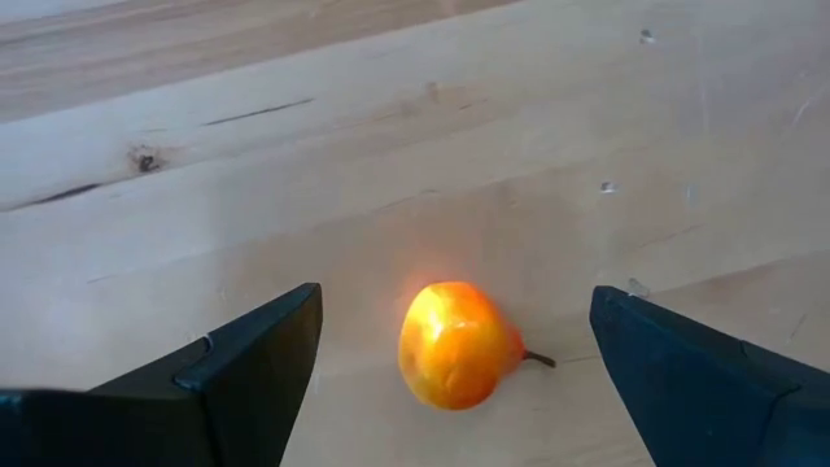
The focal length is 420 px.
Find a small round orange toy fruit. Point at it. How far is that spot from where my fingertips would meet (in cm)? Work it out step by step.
Where the fingertips would meet: pixel (456, 310), depth ≈ 11.0 cm
Small round orange toy fruit: pixel (462, 350), depth ≈ 9.7 cm
Ahead = object depth - fingertip depth = 9.7 - 11.0 = -1.3 cm
Right of the fingertips ≈ 0.0 cm
Down from the fingertips ≈ 0.7 cm
Straight-line distance = √(ahead² + right² + down²) = √((-1.3)² + 0.0² + 0.7²) = 1.5 cm
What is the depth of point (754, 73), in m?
0.11
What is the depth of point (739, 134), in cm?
11.7
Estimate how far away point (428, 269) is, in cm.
11.9
